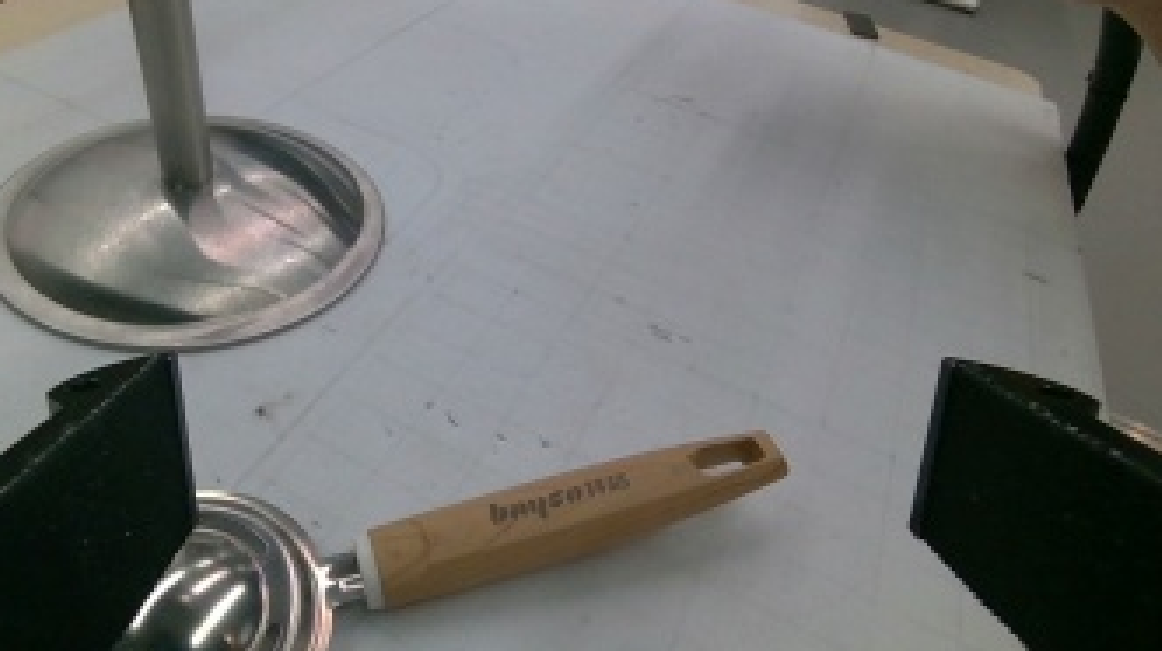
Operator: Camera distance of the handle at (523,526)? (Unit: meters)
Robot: 0.198 m
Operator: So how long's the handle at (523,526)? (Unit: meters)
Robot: 0.121 m
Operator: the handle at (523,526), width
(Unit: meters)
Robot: 0.022 m
